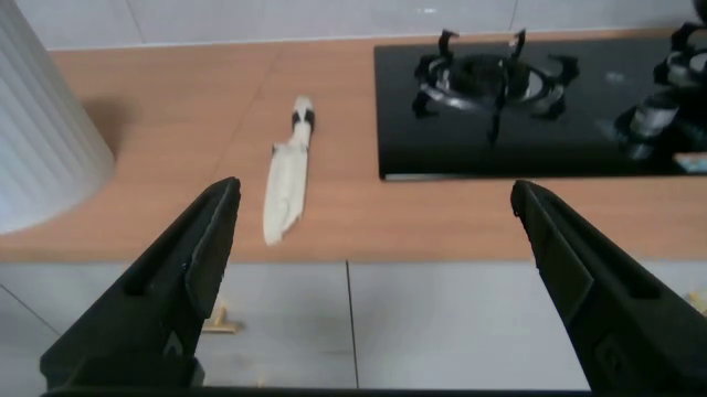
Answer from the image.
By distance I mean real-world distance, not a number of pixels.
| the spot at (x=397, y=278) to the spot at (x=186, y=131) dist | 34.6 cm. |
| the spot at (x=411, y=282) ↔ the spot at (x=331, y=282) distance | 8.9 cm. |
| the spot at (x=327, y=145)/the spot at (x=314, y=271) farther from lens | The spot at (x=327, y=145). |
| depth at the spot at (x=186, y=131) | 49.8 cm. |
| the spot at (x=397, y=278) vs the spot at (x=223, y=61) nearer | The spot at (x=397, y=278). |
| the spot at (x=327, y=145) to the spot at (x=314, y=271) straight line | 16.1 cm. |
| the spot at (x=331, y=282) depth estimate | 41.1 cm. |
